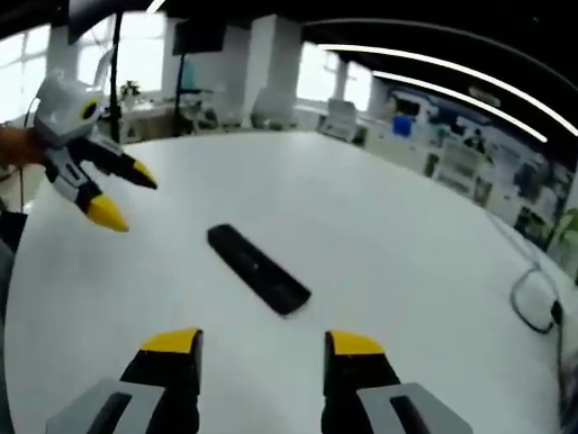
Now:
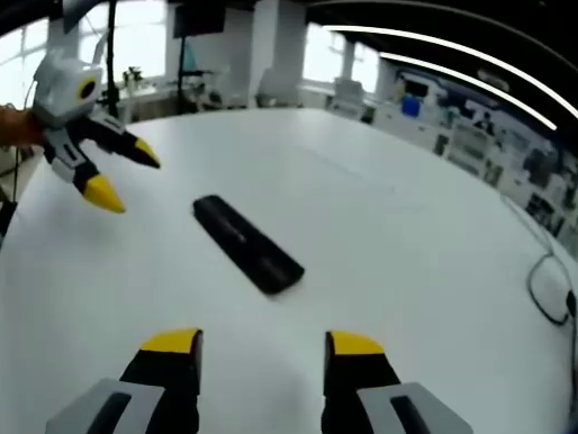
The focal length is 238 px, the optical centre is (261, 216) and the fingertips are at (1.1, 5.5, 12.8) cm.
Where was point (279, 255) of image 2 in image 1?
[288, 279]
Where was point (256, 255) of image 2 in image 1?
[269, 281]
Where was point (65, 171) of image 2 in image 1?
[69, 190]
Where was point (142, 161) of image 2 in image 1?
[139, 182]
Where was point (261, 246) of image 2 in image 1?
[271, 272]
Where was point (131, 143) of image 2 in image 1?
[128, 164]
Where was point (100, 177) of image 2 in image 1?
[103, 196]
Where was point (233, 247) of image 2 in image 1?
[247, 273]
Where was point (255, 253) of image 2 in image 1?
[268, 279]
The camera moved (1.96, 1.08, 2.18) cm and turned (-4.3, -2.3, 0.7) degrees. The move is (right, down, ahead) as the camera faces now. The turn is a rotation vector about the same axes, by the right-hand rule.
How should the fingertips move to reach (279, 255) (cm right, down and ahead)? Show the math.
Match in image 1: (288, 279)
Lens distortion: small
Without the rotation = (288, 279) rotated by (4.3, 2.3, -0.7) degrees = (298, 260)
Parallax in x = 298 − 279 = 19 px
Pixels from centre = 298 − 261 = 37 px
Depth = (focal length × move right − pixels from centre × move ahead) ÷ parallax = (238 × 1.96 − 37 × 2.18) ÷ 19 = (466.48 − 80.66) ÷ 19 = 385.82 ÷ 19 = 20.3 cm
Right of the camera = (x − centre x) × depth ÷ focal length = (279 − 261) × 20.3 ÷ 238 = 1.5 cm
Down from the camera = (y − centre y) × depth ÷ focal length = (255 − 216) × 20.3 ÷ 238 = 3.3 cm
From the fingertips = (right, down, depth) − fingertips = (1.5, 3.3, 20.3) − (1.1, 5.5, 12.8) = (0.4, -2.2, 7.5) cm
Between the fingers? no
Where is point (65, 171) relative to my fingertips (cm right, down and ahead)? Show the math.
Match in image 1: (69, 190)
Lens distortion: too large to triangulate
Depth by eye ≈ 17.7 cm
Right of the camera ≈ -19.7 cm
Down from the camera ≈ -4.6 cm
From the fingertips = (right, down, depth) − fingertips = (-19.7, -4.6, 17.7) − (1.1, 5.5, 12.8) = (-20.8, -10.1, 4.9) cm
Between the fingers? no
